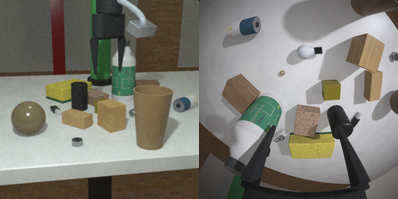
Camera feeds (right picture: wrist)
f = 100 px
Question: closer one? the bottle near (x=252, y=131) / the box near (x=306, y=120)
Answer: The bottle.

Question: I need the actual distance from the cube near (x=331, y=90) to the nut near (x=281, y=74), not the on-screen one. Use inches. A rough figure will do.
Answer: ~4 in.

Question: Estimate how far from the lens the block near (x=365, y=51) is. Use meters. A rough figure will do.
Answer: ~0.11 m.

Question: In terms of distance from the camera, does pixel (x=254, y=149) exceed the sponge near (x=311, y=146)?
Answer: No.

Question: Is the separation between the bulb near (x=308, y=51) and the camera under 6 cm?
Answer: No.

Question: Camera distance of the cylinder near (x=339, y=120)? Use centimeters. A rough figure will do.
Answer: ~16 cm.

